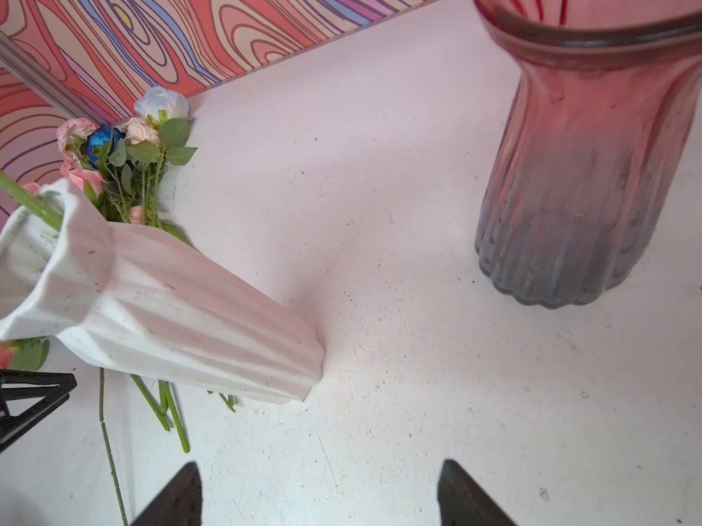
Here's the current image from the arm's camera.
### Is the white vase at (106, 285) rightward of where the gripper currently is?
no

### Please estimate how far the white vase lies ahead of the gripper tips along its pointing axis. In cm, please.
7.2

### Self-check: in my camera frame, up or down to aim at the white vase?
up

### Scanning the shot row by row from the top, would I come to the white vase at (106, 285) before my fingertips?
yes

